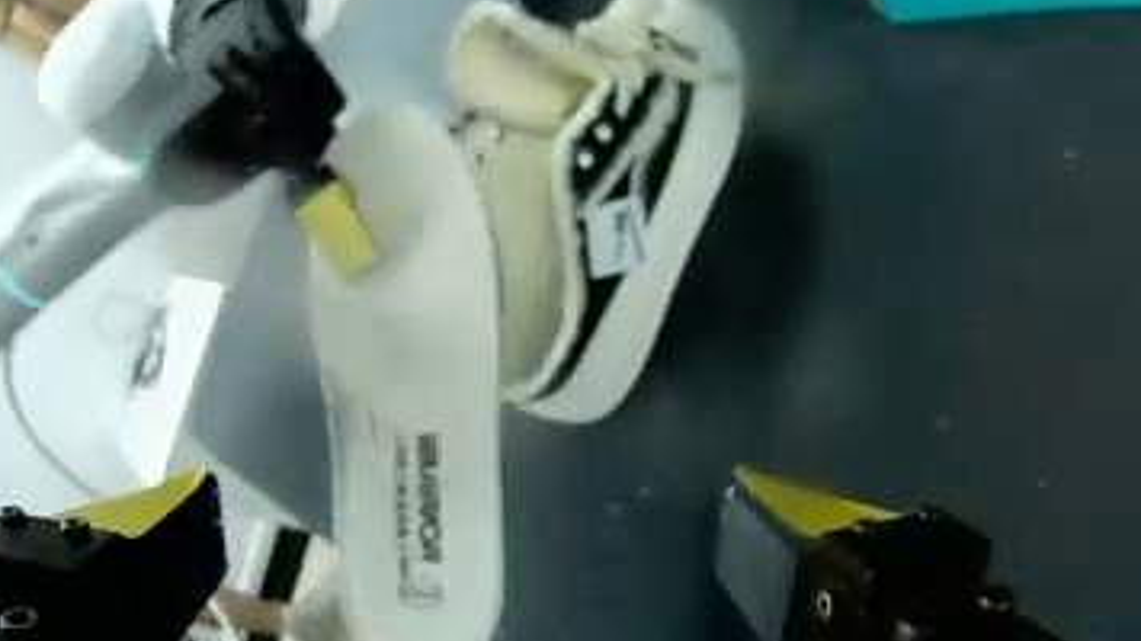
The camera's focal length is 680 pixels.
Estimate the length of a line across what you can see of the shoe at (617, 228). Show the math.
Real size: about 17.9 cm
Edge pixels: (588, 24), (638, 373)
Apparent size = sqrt((638 - 588)^2 + (373 - 24)^2) = 353 px
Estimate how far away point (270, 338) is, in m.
0.684
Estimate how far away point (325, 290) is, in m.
0.286
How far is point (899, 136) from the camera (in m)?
0.275
